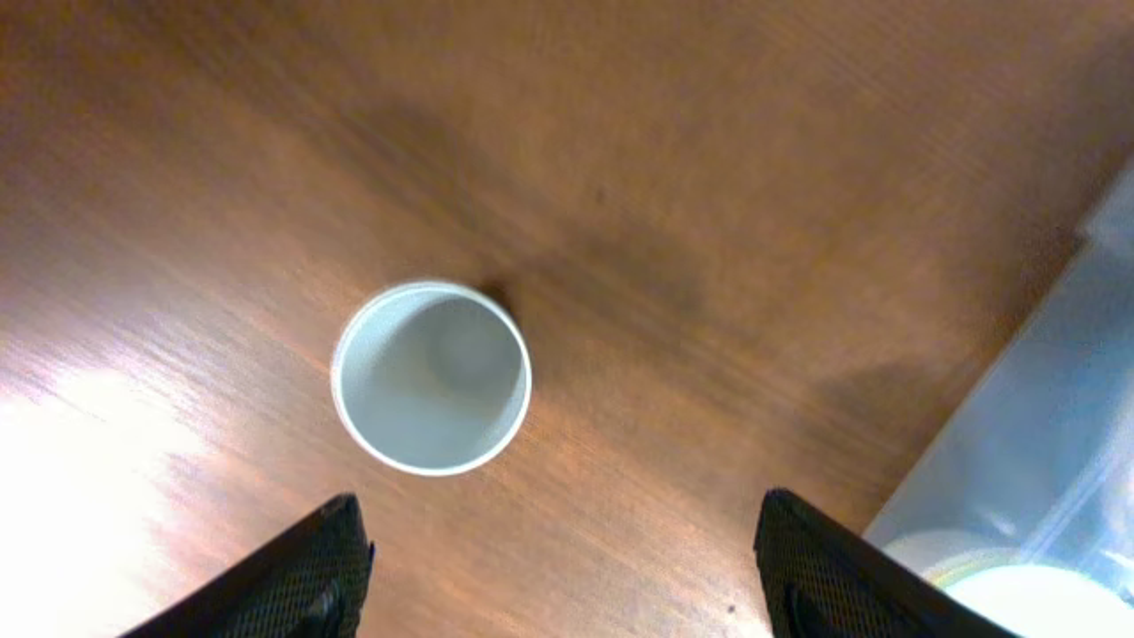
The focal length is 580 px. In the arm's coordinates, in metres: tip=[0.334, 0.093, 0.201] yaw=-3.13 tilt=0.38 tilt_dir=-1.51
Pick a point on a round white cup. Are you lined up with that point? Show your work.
Round white cup: at (431, 365)
Where the gripper would land: (575, 354)
Gap right in the image: about -0.076 m
Gap up in the image: about -0.007 m
Image right, in the arm's axes = (cos(yaw), sin(yaw)) = (cos(-3.13), sin(-3.13)) = (-1.000, -0.012)
Image up, in the arm's axes = (-sin(yaw), cos(yaw)) = (0.012, -1.000)
Move = gap right * image right + gap up * image up = -0.076 * (-1.000, -0.012) + (-0.007) * (0.012, -1.000) = (0.076, 0.008) m
Goal = tip + move = (0.334, 0.093) + (0.076, 0.008) = (0.410, 0.101) m
Length of the move = sqrt(0.076^2 + 0.008^2) = 0.076 m
Lined up (within 0.02 m)? 0.076 >= 0.02, so no
